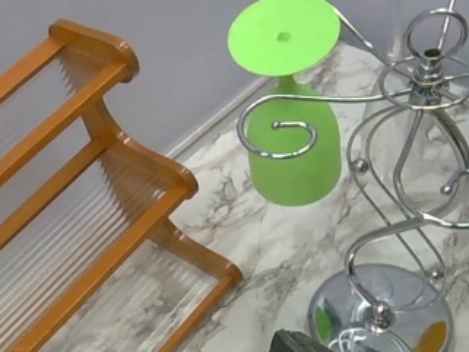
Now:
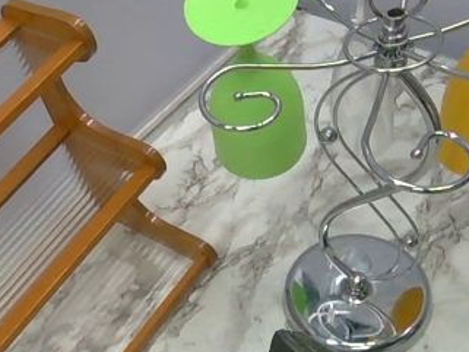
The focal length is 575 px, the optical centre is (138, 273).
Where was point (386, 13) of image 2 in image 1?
[423, 53]
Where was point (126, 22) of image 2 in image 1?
[166, 45]
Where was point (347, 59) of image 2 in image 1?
[382, 94]
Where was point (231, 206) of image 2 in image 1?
[258, 229]
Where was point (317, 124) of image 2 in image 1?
[349, 155]
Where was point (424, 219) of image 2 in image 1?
[450, 253]
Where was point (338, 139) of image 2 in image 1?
[369, 170]
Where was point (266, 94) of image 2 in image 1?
[303, 124]
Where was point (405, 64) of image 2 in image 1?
[439, 103]
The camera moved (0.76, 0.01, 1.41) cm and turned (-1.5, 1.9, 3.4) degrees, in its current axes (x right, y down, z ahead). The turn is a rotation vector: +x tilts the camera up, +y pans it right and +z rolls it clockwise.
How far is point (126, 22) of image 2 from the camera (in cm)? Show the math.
Match in image 1: (166, 45)
Lens distortion: small
With the camera's turn undone = (166, 45) rotated by (1.5, -1.9, -3.4) degrees = (133, 27)
Shift in x = 133 - 126 = 7 px, too small to triangulate
Depth ≈ 71.6 cm
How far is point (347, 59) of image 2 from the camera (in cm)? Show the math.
Match in image 1: (382, 94)
Lens distortion: small
With the camera's turn undone = (382, 94) rotated by (1.5, -1.9, -3.4) degrees = (350, 66)
Shift in y = 66 - 59 = 7 px, too small to triangulate
Depth ≈ 35.7 cm
